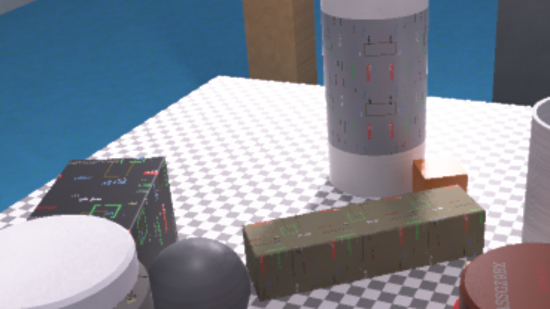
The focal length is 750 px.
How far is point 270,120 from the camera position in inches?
32.27

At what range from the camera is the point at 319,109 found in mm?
838

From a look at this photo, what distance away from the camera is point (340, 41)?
595 millimetres

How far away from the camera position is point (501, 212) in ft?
1.967

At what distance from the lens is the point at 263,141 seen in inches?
30.28

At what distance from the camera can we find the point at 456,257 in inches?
21.30

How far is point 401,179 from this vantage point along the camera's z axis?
635 mm
